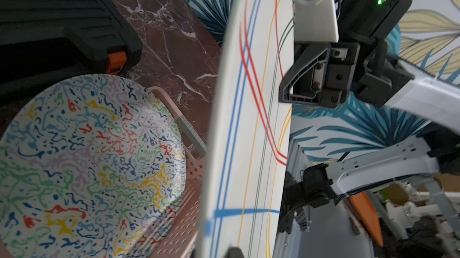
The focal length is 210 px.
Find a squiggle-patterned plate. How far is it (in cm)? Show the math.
Position in the image: (88, 185)
Edges: (17, 114), (157, 244)
Span in pixels = sqrt((157 - 17)**2 + (244 - 114)**2) = 191 px
True span ~ 24.2 cm
Distance = focal length * true span / span in pixels = 210 * 24.2 / 191 = 26.6 cm
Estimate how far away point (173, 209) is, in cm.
36.5
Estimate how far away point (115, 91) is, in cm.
29.0
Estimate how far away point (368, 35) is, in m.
0.269
